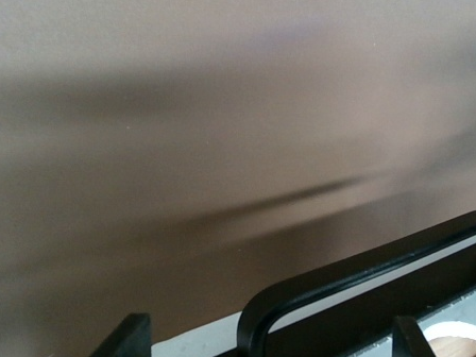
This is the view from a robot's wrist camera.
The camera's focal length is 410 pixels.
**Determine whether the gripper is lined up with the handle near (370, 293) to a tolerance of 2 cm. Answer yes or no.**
No

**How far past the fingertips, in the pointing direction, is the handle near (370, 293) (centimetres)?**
6 cm

